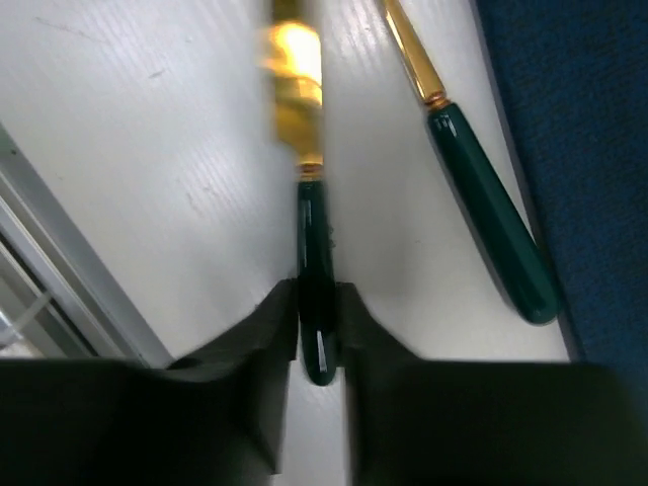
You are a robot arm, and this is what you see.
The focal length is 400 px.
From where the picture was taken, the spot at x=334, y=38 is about 121 mm away.
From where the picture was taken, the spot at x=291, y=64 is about 123 mm away.
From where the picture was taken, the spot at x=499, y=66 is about 118 mm away.
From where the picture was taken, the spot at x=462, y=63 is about 121 mm away.
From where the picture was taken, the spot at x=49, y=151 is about 137 mm away.
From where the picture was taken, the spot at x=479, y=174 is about 126 mm away.
